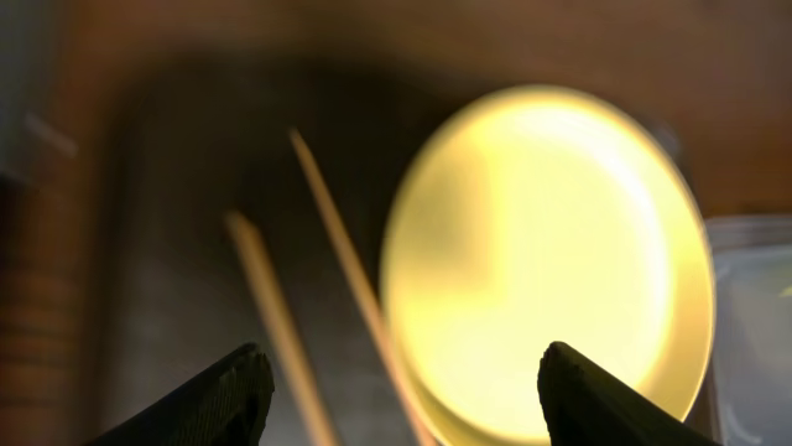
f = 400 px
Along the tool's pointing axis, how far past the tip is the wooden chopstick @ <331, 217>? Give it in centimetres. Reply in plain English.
Counting only the direction the gripper points, the wooden chopstick @ <331, 217> is ahead of the jaw tips by 10.3 centimetres.

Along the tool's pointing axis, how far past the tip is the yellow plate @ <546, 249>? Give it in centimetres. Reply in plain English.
Counting only the direction the gripper points, the yellow plate @ <546, 249> is ahead of the jaw tips by 12.4 centimetres.

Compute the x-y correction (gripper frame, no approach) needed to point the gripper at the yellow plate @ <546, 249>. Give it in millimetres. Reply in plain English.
To line the gripper up with the yellow plate @ <546, 249> in its own frame, it should move 82 millimetres right and 39 millimetres down.

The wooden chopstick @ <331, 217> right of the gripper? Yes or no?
no

